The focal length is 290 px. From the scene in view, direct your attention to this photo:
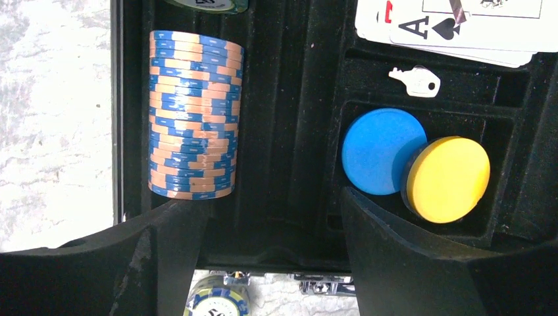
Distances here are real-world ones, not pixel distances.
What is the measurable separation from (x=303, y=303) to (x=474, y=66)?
0.17m

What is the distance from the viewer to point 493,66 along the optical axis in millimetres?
146

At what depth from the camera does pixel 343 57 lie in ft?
0.44

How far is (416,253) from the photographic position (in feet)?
0.21

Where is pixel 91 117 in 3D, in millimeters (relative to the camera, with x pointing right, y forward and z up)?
(-106, 155, 21)

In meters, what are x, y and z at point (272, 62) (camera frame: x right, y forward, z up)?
(-0.006, 0.146, 0.048)

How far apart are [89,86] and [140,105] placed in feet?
0.15

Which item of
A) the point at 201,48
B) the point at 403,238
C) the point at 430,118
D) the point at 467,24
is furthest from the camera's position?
the point at 430,118

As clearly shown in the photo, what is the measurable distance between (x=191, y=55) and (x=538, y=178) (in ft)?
0.68

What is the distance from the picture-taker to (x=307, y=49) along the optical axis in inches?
5.79

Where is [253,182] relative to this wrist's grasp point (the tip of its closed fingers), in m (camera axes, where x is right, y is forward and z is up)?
(-0.011, 0.009, 0.005)

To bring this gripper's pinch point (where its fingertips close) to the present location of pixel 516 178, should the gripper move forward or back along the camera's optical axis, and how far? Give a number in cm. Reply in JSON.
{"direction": "forward", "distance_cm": 2.1}

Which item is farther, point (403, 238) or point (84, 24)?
point (84, 24)

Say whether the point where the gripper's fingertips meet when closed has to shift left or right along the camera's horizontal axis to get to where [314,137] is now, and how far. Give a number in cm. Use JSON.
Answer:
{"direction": "right", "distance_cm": 2.2}

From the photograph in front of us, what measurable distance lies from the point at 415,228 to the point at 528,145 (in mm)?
131

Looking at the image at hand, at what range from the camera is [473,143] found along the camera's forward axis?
0.15m

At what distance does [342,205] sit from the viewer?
146 mm

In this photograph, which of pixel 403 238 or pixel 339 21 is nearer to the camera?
pixel 403 238

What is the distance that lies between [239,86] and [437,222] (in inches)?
5.18

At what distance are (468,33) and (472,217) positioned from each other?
0.10 m

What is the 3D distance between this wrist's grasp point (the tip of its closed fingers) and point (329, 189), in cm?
3.0

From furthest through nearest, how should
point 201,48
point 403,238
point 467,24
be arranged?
point 467,24
point 201,48
point 403,238

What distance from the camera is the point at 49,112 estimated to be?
0.15m

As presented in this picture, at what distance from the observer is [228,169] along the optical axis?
0.423 ft

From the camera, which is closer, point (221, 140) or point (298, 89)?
point (221, 140)

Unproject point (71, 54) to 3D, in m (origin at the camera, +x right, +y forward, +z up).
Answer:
(-0.112, 0.148, 0.054)

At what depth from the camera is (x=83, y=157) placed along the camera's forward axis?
0.522 ft
